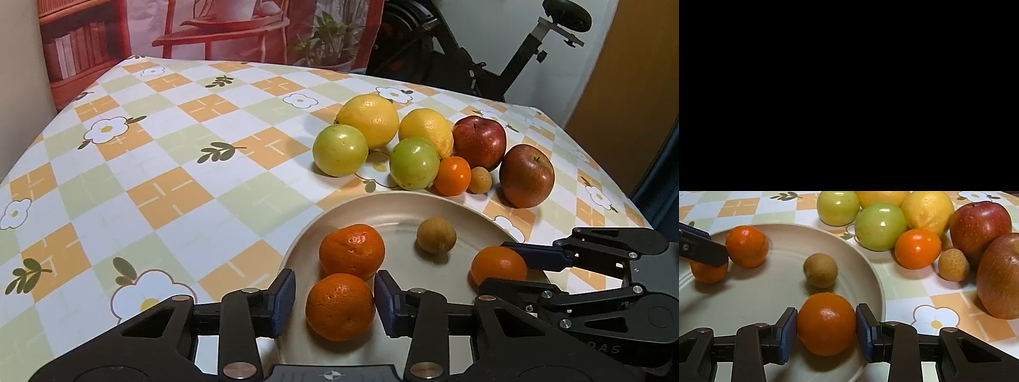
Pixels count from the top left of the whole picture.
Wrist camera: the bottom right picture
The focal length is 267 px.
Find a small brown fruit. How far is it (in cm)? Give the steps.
Location: (820, 270)
Endpoints: (804, 272), (838, 272)
Size in pixels = 838 - 804 = 34 px
Physical size ≈ 2.6 cm
Distance = focal length · physical size / size in pixels = 267 · 2.6 / 34 = 20.4 cm
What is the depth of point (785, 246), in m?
0.247
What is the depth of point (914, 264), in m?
0.217
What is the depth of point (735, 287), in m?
0.216
